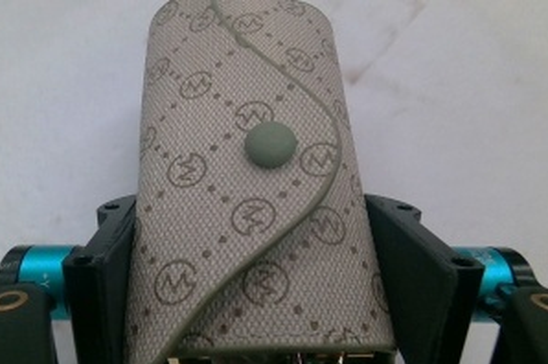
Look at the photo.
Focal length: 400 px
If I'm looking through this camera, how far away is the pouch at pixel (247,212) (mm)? Depth: 77 mm.
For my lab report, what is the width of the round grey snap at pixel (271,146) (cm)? The round grey snap at pixel (271,146): about 1.0 cm.
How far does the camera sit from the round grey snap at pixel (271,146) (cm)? The round grey snap at pixel (271,146) sits about 7.8 cm away.
